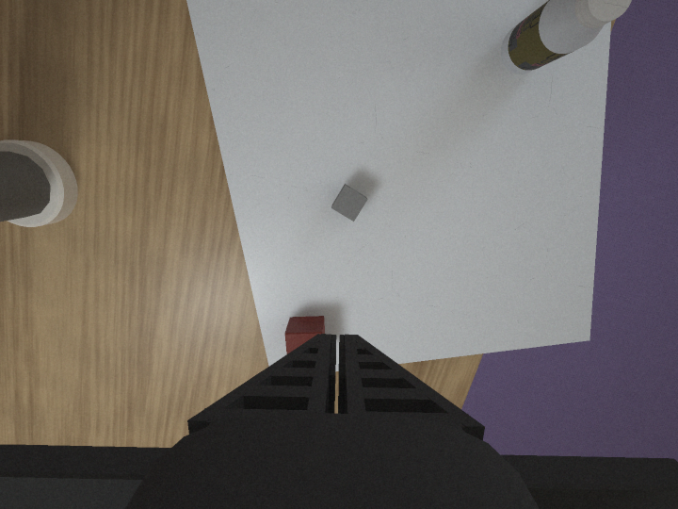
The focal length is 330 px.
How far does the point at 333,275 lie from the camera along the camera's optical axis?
15.52 inches

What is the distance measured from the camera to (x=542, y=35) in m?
0.267

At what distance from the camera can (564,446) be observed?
5.128 feet

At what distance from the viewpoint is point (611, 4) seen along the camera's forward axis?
22.6 centimetres

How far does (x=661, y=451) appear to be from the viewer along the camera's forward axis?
1571 millimetres

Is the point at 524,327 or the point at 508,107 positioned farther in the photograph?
the point at 524,327

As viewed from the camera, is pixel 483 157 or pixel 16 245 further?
pixel 16 245

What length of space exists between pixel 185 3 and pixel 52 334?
41.3 centimetres

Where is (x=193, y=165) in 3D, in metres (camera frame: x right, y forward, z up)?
(-0.159, 0.363, 0.097)

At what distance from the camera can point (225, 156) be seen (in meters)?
0.358

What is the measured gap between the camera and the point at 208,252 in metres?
0.389

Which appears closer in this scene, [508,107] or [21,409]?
[508,107]

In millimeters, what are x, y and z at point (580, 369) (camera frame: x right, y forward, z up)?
(1054, 1453, -503)

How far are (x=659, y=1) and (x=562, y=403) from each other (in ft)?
5.095

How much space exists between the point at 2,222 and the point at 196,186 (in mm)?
230

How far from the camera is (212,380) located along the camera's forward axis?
1.428ft

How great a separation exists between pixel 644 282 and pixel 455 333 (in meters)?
1.432

